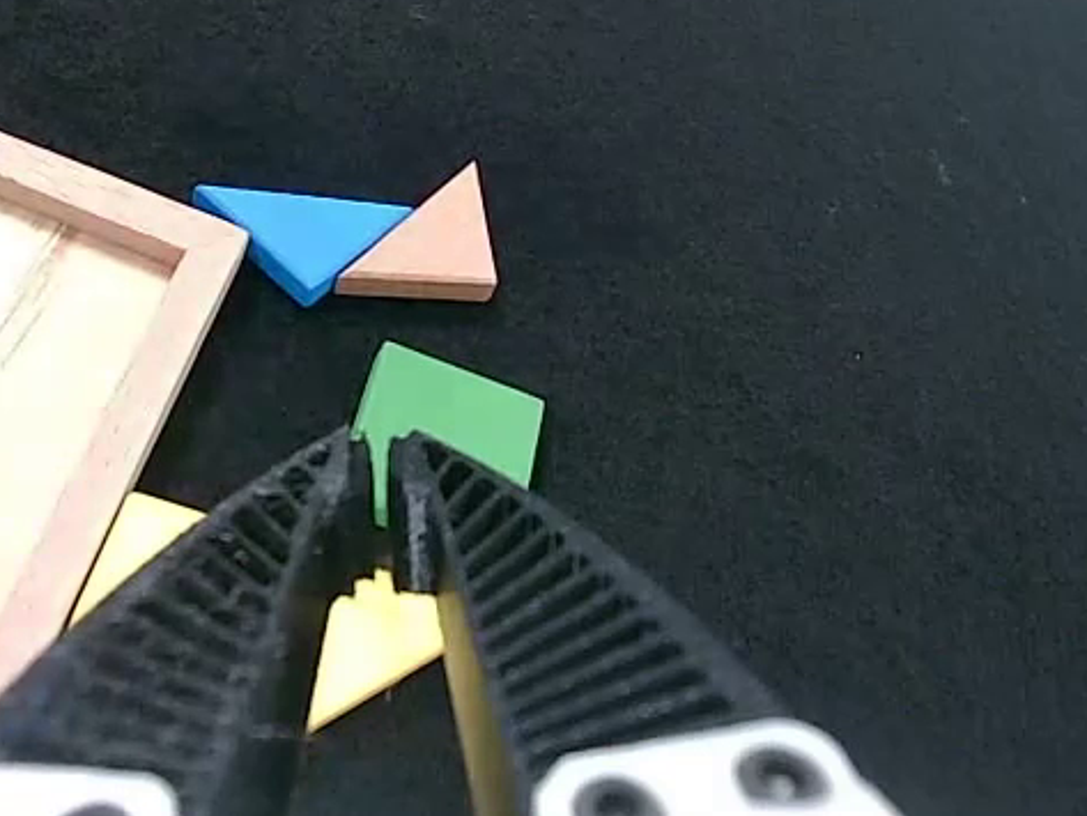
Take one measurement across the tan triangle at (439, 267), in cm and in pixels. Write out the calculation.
Physical size ≈ 2.2 cm
Edges: (401, 224), (469, 302)
Size in pixels = sqrt((469 - 401)^2 + (302 - 224)^2) = 103 px
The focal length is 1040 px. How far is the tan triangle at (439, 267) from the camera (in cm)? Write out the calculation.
Distance from the camera = focal length * physical size / size in pixels = 1040 * 2.2 / 103 = 22.2 cm
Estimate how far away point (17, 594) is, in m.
0.167
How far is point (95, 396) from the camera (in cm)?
18.7
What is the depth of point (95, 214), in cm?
20.0
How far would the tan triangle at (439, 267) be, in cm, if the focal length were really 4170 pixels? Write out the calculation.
Distance from the camera = focal length * physical size / size in pixels = 4170 * 2.2 / 103 = 89.1 cm
